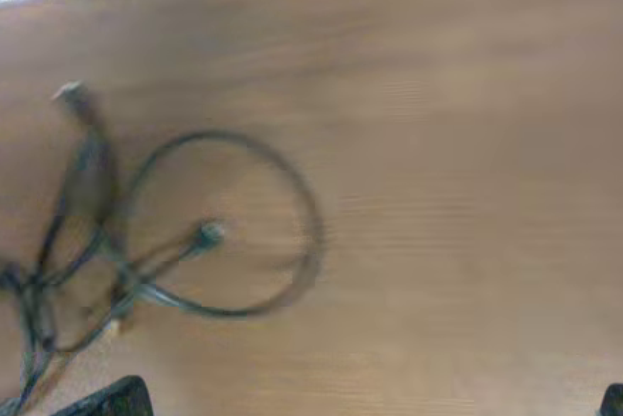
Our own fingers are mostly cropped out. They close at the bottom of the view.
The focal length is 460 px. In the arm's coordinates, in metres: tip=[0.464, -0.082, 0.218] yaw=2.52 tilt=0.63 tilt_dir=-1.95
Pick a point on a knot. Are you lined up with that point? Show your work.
Knot: pixel (121, 280)
Going straight down, the gripper lands at: (438, 352)
Error right in the picture ≈ -0.255 m
Error up in the picture ≈ 0.052 m
Picture right, in the arm's axes = (cos(yaw), sin(yaw)) = (cos(2.52), sin(2.52)) = (-0.813, 0.582)
Picture up, in the arm's axes = (-sin(yaw), cos(yaw)) = (-0.582, -0.813)
Move = error right * picture right + error up * picture up = -0.255 * (-0.813, 0.582) + 0.052 * (-0.582, -0.813) = (0.177, -0.191) m
Target = tip + move = (0.464, -0.082) + (0.177, -0.191) = (0.641, -0.273) m
Length of the move = sqrt(0.177^2 + (-0.191)^2) = 0.260 m
Lined up (within 0.02 m)? 0.260 >= 0.02, so no
